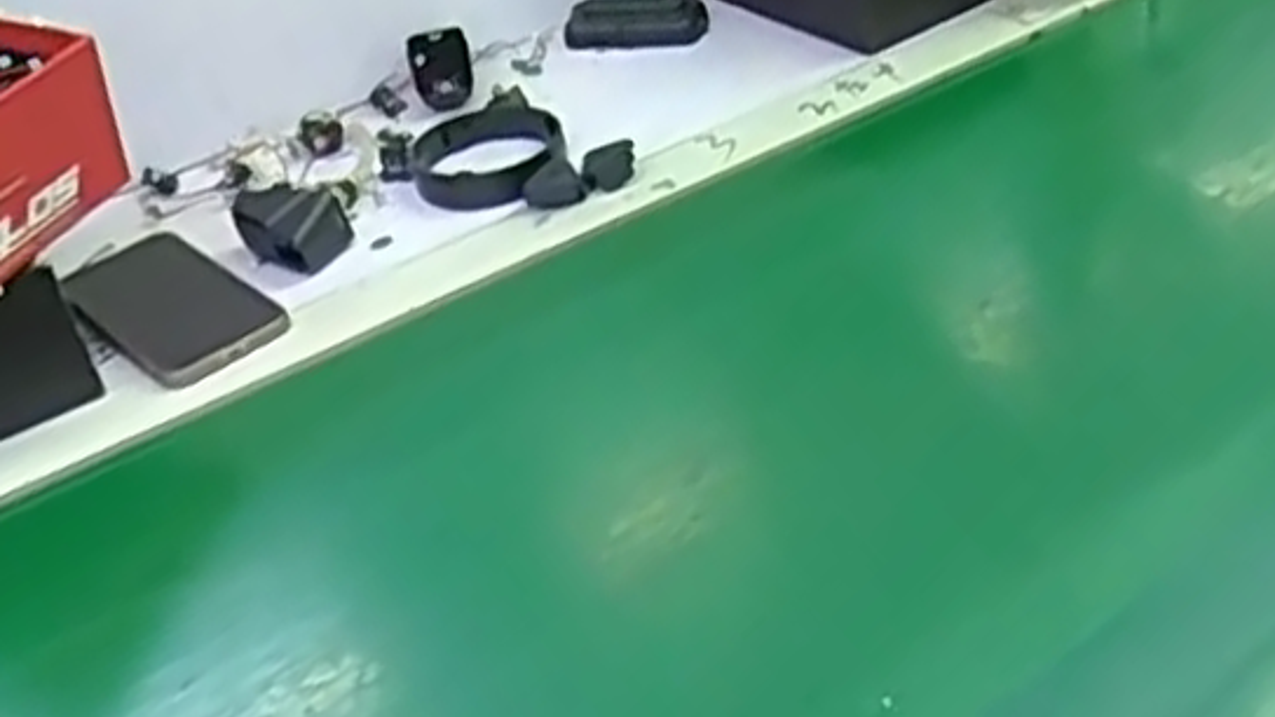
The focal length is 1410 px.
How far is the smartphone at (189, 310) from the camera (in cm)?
80.9
